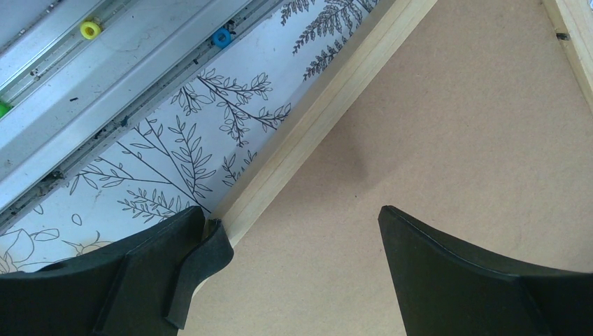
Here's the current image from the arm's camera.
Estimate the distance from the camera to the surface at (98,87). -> 15.5 centimeters.
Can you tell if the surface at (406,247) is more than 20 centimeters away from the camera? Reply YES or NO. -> NO.
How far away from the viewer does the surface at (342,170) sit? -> 16.3 centimeters.
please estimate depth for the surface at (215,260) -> 14.0 centimeters.
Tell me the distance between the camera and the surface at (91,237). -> 14.0 centimeters.
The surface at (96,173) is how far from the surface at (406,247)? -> 13.3 centimeters.
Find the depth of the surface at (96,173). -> 13.0 centimeters.
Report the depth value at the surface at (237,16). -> 13.9 centimeters.
